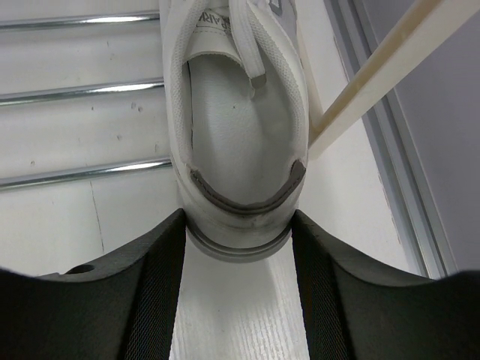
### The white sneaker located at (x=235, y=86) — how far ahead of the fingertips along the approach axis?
43 mm

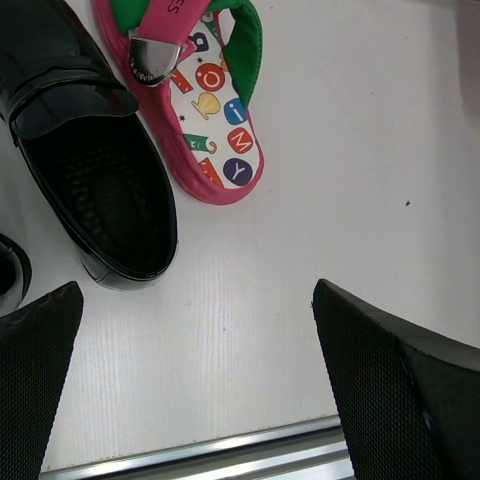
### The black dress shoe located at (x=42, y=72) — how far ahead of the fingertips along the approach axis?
167 mm

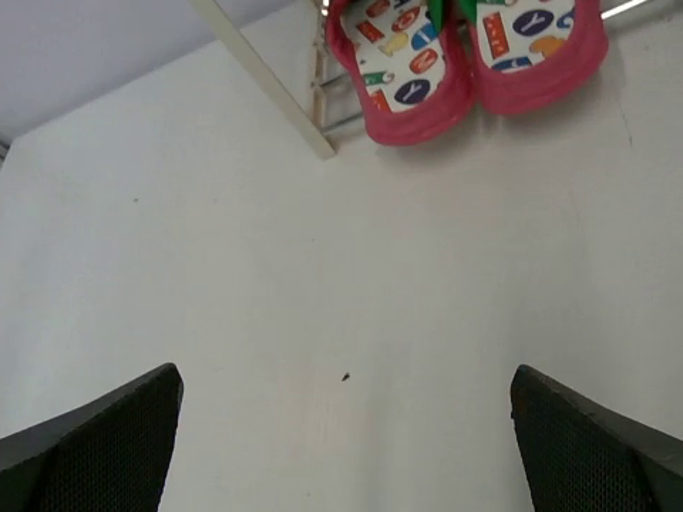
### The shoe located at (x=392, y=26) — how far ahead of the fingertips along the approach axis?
373 mm

